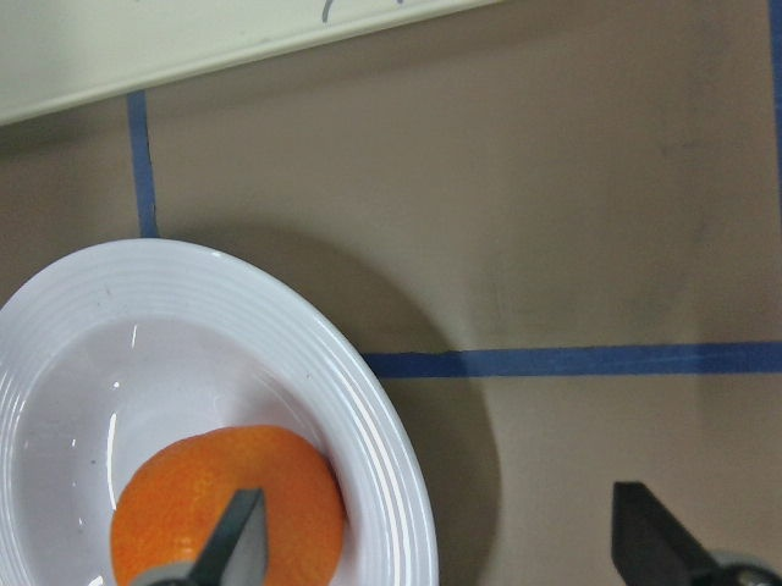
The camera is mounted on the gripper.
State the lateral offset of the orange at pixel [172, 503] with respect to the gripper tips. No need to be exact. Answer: Probably 8 cm left.
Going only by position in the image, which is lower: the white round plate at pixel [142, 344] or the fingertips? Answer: The fingertips are lower in the image.
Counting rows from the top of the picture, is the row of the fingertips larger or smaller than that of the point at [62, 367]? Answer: The row number is larger for the fingertips.
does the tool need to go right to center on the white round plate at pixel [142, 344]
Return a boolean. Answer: False
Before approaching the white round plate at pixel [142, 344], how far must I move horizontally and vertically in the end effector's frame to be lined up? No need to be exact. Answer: The gripper should go 11 cm left and 3 cm up.
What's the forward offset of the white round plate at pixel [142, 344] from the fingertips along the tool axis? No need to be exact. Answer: I'd say 8 cm.
